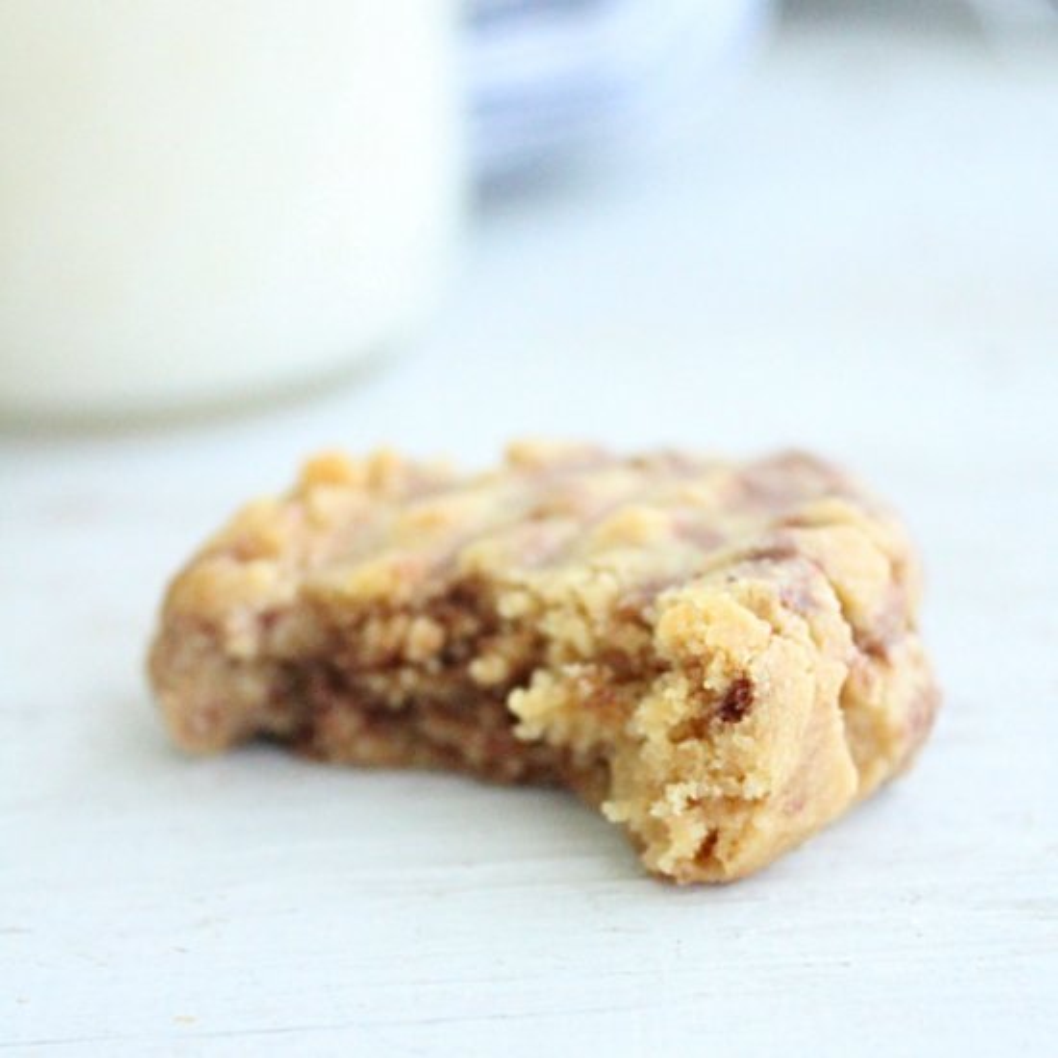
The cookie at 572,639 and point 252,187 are 8.3cm apart.
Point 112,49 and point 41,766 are 7.4cm apart.
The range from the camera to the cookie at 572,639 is 23.2cm.
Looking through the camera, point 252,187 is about 29.7cm away.
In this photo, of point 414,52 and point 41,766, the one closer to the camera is point 41,766.
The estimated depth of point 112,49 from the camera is 28.4cm.
